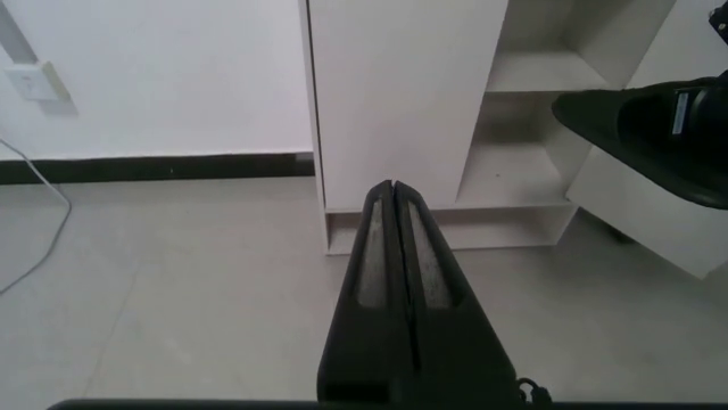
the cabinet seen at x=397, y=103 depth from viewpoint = 0.495 m
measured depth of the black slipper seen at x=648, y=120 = 0.303 m
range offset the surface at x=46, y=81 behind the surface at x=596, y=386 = 0.095 m
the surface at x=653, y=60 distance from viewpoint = 0.472 m
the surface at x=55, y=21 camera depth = 0.627 m
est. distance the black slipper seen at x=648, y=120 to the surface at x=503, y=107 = 0.481 m
